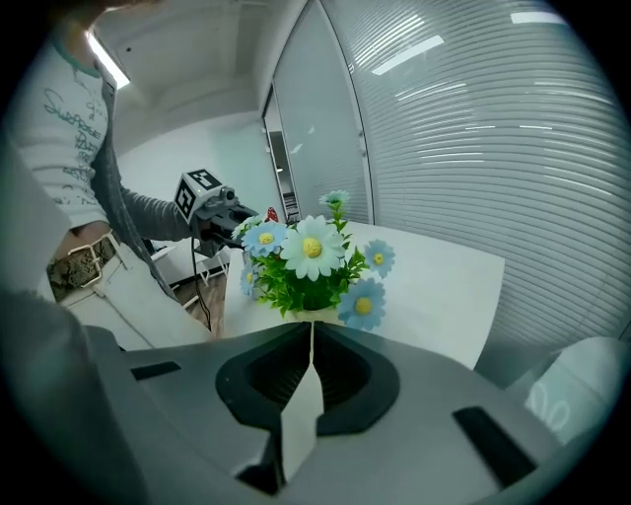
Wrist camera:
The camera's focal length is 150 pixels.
Q: How long would a straight line from the flower at (x=311, y=261) to the spot at pixel (x=216, y=266) be, in cm? Just the number.
A: 275.5
Q: Tell me the distance from the viewpoint to the spot at pixel (x=200, y=163). Use cm. Just the number.
A: 180.2
Q: How far are the spot at pixel (x=200, y=163) and the spot at pixel (x=276, y=190) from each other, in cm? Just the number.
A: 133.7
Q: I need the actual distance from the spot at pixel (x=372, y=274) to the spot at pixel (x=440, y=176), not the on-screen one. Use cm. Just the number.
A: 43.2
Q: So how far away from us is the flower at (x=311, y=261) in this picture, in cm? Just the number.
A: 8.5
Q: Compare the depth of the spot at pixel (x=372, y=274) and the spot at pixel (x=380, y=250); which is closer to the camera?
A: spot at pixel (x=380, y=250)
